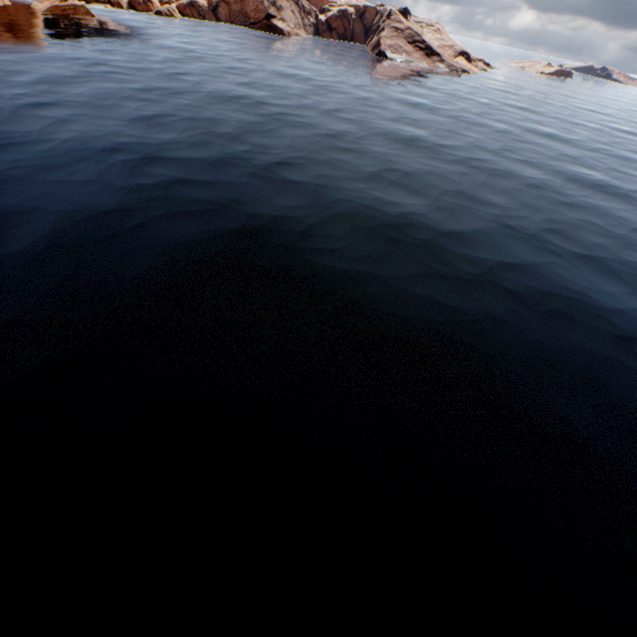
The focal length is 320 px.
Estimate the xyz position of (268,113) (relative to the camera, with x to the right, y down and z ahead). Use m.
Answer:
(-5.23, -21.29, 33.16)

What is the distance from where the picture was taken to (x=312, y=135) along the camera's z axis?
30.2 m

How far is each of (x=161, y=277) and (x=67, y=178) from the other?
10872 millimetres

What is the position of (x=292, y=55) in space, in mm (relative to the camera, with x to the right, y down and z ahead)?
(-5414, -54037, 65375)

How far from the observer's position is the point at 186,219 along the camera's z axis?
17078 millimetres

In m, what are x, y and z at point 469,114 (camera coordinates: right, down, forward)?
(23.08, -31.15, 48.75)

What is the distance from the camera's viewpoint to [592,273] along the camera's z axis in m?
19.5

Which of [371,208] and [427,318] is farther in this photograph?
[371,208]

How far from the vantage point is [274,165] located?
2388cm

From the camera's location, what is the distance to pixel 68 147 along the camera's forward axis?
20922 mm

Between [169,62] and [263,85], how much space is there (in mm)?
13804

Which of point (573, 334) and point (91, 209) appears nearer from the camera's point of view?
point (573, 334)

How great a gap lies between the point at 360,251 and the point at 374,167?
43.1 feet

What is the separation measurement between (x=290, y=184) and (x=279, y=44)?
76.6 m

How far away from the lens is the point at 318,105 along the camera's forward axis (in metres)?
39.1

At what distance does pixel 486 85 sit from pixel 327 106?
211 feet

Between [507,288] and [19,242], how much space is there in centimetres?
2333

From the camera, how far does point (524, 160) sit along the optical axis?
35.1 metres

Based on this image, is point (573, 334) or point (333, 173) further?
point (333, 173)

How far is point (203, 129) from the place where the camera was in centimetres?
2703

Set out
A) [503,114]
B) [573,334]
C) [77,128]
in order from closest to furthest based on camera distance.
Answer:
[573,334]
[77,128]
[503,114]

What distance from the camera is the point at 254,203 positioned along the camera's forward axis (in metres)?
19.3

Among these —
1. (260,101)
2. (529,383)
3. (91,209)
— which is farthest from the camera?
(260,101)
